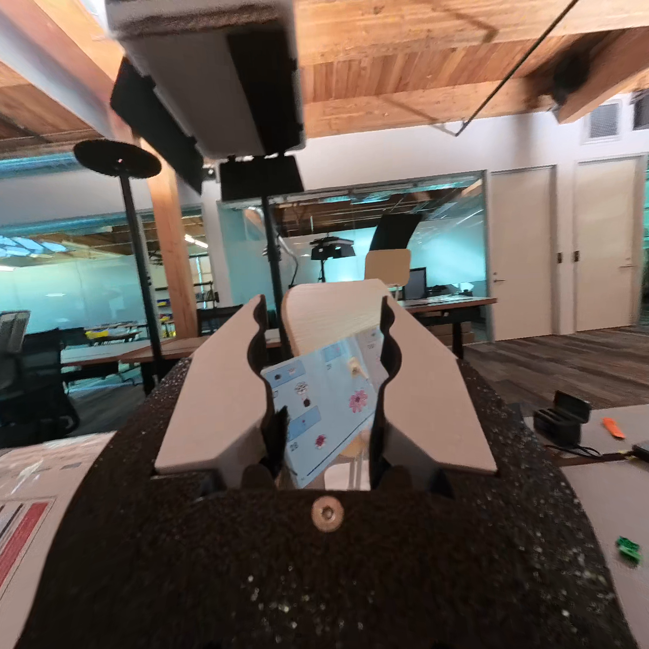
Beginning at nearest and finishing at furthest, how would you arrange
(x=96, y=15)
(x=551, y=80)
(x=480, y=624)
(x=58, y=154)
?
(x=480, y=624) → (x=96, y=15) → (x=58, y=154) → (x=551, y=80)

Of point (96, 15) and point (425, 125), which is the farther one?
point (425, 125)

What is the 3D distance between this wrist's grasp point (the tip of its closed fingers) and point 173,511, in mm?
116

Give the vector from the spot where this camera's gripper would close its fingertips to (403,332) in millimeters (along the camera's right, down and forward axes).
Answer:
(30, 18, -47)

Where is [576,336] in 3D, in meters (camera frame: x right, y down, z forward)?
(3.581, 0.170, 3.865)

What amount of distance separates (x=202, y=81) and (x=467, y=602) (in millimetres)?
523

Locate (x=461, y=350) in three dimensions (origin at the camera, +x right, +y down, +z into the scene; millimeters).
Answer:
(1055, 196, 2095)

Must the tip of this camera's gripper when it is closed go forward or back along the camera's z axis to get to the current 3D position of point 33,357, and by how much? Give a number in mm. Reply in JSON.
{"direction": "forward", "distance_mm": 1431}

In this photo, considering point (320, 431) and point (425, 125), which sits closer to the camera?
point (320, 431)

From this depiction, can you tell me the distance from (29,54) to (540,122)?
5.168m

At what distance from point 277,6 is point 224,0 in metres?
0.054

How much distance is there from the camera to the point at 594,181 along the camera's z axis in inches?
149.58

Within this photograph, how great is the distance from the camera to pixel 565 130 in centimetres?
367.5

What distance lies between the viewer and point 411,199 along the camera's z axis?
12.821ft

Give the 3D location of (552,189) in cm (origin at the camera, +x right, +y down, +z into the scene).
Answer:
(319.8, -189.7, 382.5)

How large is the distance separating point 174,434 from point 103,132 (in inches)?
115.28

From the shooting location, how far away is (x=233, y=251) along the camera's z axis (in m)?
3.967

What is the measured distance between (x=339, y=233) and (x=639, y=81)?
4256 mm

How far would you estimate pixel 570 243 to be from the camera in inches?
152.42

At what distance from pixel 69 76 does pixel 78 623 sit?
113.06 inches

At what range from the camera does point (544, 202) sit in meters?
3.857

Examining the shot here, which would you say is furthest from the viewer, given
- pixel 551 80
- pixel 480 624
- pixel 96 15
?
pixel 551 80

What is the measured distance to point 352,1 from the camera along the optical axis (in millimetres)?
2283

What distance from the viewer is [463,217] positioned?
3.921 meters

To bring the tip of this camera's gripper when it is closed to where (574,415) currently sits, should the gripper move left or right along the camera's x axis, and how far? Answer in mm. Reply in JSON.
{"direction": "right", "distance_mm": 519}

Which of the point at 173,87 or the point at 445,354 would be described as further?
the point at 173,87

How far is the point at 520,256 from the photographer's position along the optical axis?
393.9 centimetres
